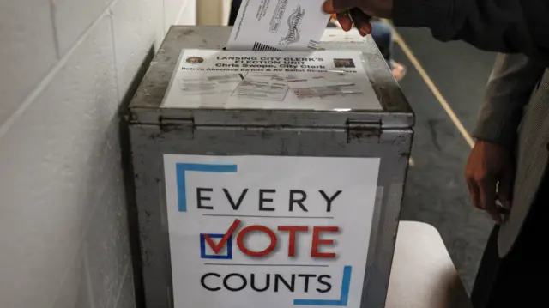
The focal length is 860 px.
Tell me the distance from the viewpoint to the spot at pixel (67, 244). I need it in cm. No need to be exact. Format: JSON -> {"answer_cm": 97}
Please estimate how far the spot at pixel (43, 214) lies from the ballot box latch located at (363, 129). I need it in cm. No need to be exact. Format: JSON -> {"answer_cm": 41}
I need to know: is the spot at pixel (43, 214) nearer the camera than the spot at pixel (363, 104) is? Format: JSON -> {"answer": true}
Estimate how far from the lens the ballot box latch located at (363, 129) is. I need it in cm. No need to be exact. Format: JSON -> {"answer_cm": 108}
Tell me the distance between the camera and the gray metal box lid. I need it in cm. No need to be exact. Format: JSON -> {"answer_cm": 107}
Distance of the gray metal box lid located at (266, 116) relative to the spot at pixel (363, 104)? I need it in cm. No need to be exact. Format: JSON -> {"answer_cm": 13}
Find the depth of the spot at pixel (547, 157). I need it in cm. No need to be exact. Format: JSON -> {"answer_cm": 126}
Distance of the spot at pixel (67, 244) relative to the spot at pixel (547, 157)? I need it in cm. No need to be exact. Format: JSON -> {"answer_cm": 71}
